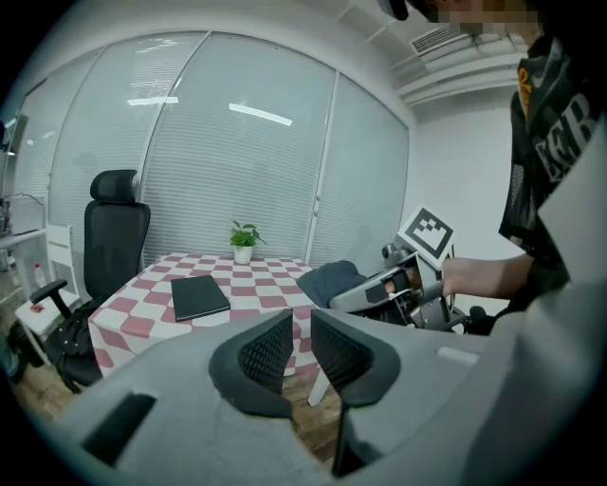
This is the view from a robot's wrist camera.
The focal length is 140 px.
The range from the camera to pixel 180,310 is twenty-eight centimetres.
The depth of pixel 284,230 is ninety-two centimetres.
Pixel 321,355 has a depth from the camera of nine centimetres.
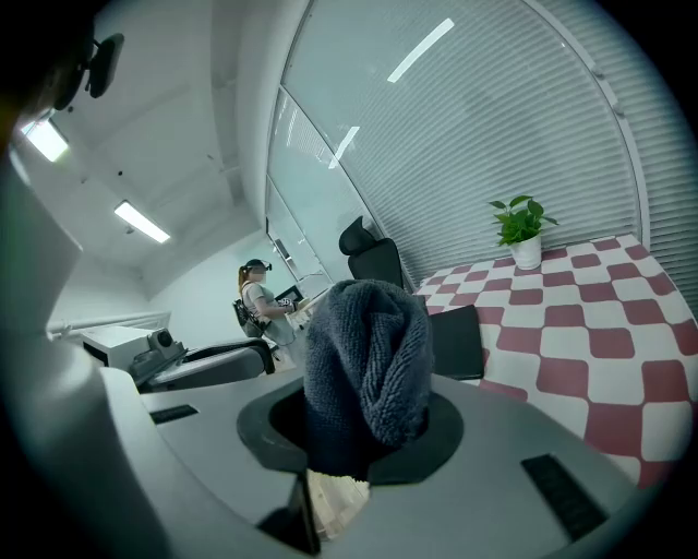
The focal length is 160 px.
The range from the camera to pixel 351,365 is six centimetres.
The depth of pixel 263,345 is thirteen centimetres.
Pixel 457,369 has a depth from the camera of twenty-five centimetres.
